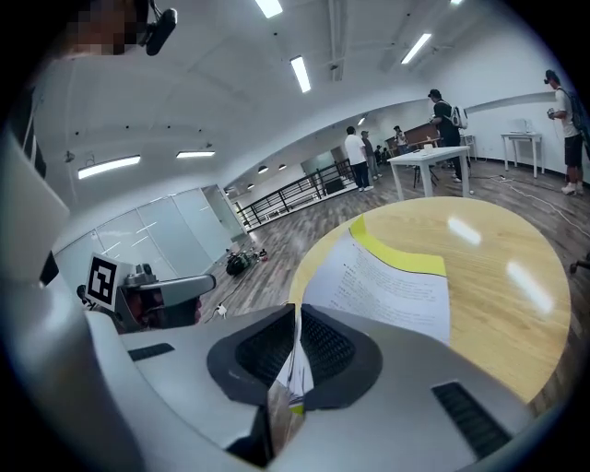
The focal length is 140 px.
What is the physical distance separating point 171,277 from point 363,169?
5438mm

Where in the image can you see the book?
(392, 282)

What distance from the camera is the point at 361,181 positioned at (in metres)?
3.385

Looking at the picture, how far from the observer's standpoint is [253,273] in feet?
7.153

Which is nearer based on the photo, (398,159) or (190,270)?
(398,159)

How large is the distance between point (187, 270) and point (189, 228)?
47.40 inches

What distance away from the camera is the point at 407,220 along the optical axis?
1.110 ft

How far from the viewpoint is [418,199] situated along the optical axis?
1.307ft

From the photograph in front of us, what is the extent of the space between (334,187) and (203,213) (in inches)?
184.83

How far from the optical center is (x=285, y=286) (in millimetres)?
1535

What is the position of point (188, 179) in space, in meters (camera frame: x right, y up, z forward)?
(-3.523, 1.892, 3.590)

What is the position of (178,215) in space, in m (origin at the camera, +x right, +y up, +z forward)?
(-3.327, 0.637, 3.135)

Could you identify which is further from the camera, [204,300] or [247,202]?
[247,202]

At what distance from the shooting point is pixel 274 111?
3317 millimetres

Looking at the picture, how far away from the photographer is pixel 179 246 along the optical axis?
2984 millimetres

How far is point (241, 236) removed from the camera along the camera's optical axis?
5.451 m

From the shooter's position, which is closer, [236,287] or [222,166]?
[236,287]

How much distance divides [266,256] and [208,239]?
264.4 centimetres
